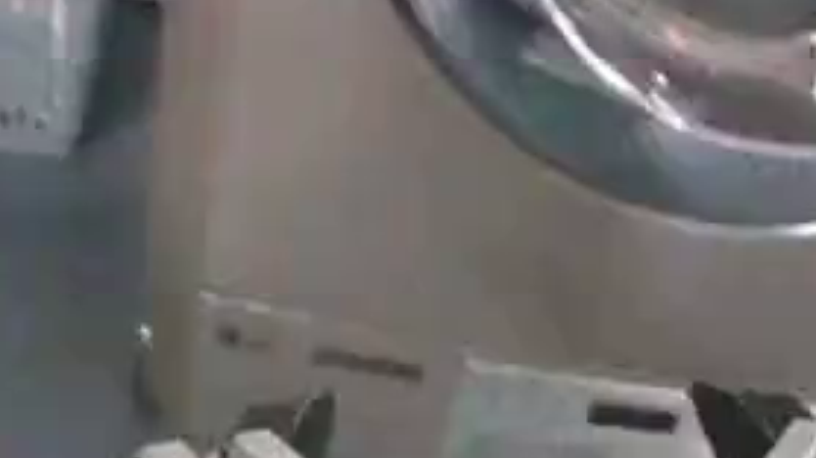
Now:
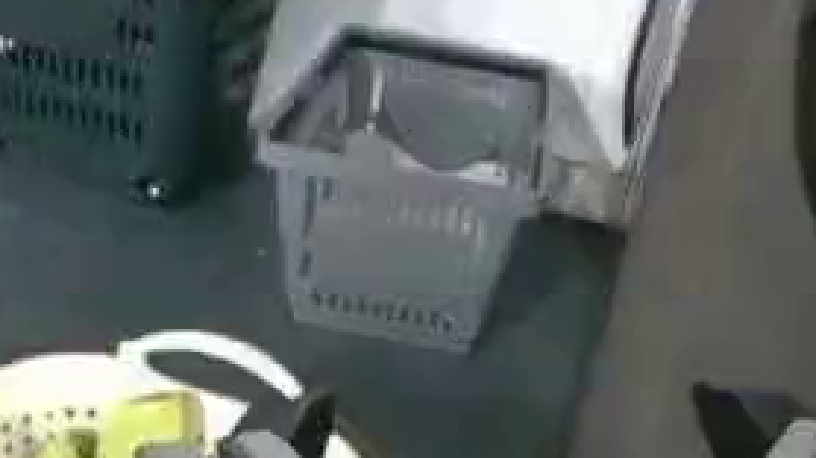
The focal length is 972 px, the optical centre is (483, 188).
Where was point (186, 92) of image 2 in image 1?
out of view
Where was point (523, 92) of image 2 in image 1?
out of view
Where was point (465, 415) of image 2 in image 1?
[65, 221]
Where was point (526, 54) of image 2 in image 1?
out of view
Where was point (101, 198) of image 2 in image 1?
out of view
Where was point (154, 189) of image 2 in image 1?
out of view
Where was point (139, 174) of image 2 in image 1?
out of view
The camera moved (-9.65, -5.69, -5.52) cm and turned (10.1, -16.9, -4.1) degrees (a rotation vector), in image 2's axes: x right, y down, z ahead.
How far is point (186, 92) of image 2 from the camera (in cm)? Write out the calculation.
In image 1: out of view, so can't triangulate
Depth ≈ 115.1 cm
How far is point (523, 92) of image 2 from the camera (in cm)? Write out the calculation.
In image 1: out of view, so can't triangulate
Depth ≈ 129.6 cm
